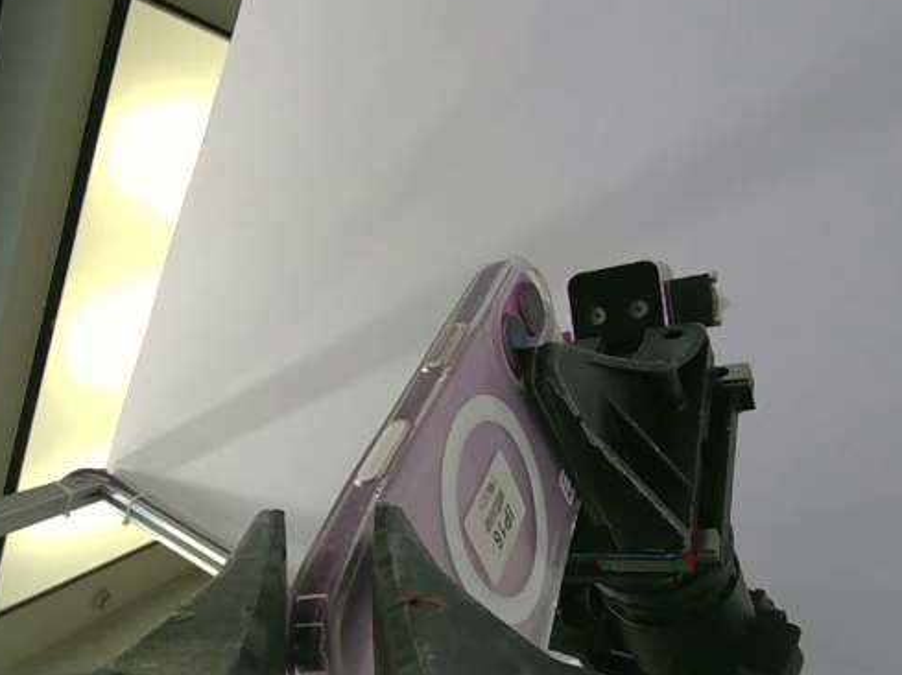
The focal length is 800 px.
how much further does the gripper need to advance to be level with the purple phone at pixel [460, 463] about 3.1 centimetres
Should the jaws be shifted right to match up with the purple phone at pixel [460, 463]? yes
